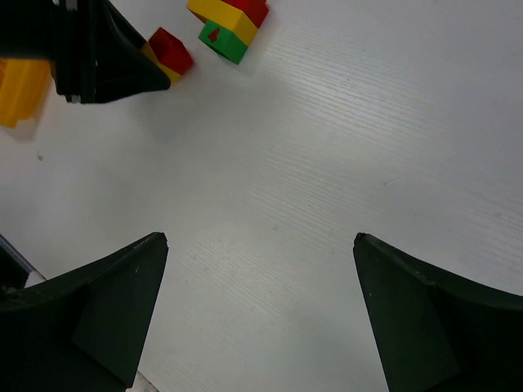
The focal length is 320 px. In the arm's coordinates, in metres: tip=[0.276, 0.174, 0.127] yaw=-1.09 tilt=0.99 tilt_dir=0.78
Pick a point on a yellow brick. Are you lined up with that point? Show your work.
Yellow brick: pixel (246, 26)
Where the gripper would land if it went straight down: (325, 230)
Offset right in the picture ≈ -0.063 m
Offset up in the picture ≈ 0.182 m
Picture right, in the arm's axes = (cos(yaw), sin(yaw)) = (cos(-1.09), sin(-1.09)) = (0.462, -0.887)
Picture up, in the arm's axes = (-sin(yaw), cos(yaw)) = (0.887, 0.462)
Move = offset right * picture right + offset up * picture up = -0.063 * (0.462, -0.887) + 0.182 * (0.887, 0.462) = (0.132, 0.140) m
Goal = tip + move = (0.276, 0.174) + (0.132, 0.140) = (0.408, 0.314) m
Length of the move = sqrt(0.132^2 + 0.140^2) = 0.192 m
Lined up (within 0.02 m)? 0.192 >= 0.02, so no
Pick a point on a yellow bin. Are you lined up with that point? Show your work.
Yellow bin: pixel (24, 77)
Where the gripper would land if it went straight down: (325, 230)
Offset right in the picture ≈ -0.381 m
Offset up in the picture ≈ 0.192 m
Picture right, in the arm's axes = (cos(yaw), sin(yaw)) = (cos(-1.09), sin(-1.09)) = (0.462, -0.887)
Picture up, in the arm's axes = (-sin(yaw), cos(yaw)) = (0.887, 0.462)
Move = offset right * picture right + offset up * picture up = -0.381 * (0.462, -0.887) + 0.192 * (0.887, 0.462) = (-0.006, 0.427) m
Goal = tip + move = (0.276, 0.174) + (-0.006, 0.427) = (0.270, 0.601) m
Length of the move = sqrt((-0.006)^2 + 0.427^2) = 0.427 m
Lined up (within 0.02 m)? 0.427 >= 0.02, so no
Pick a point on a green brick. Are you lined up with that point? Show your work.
Green brick: pixel (227, 45)
Where the gripper would land if it went straight down: (325, 230)
Offset right in the picture ≈ -0.077 m
Offset up in the picture ≈ 0.163 m
Picture right, in the arm's axes = (cos(yaw), sin(yaw)) = (cos(-1.09), sin(-1.09)) = (0.462, -0.887)
Picture up, in the arm's axes = (-sin(yaw), cos(yaw)) = (0.887, 0.462)
Move = offset right * picture right + offset up * picture up = -0.077 * (0.462, -0.887) + 0.163 * (0.887, 0.462) = (0.109, 0.144) m
Goal = tip + move = (0.276, 0.174) + (0.109, 0.144) = (0.385, 0.318) m
Length of the move = sqrt(0.109^2 + 0.144^2) = 0.181 m
Lined up (within 0.02 m)? 0.181 >= 0.02, so no
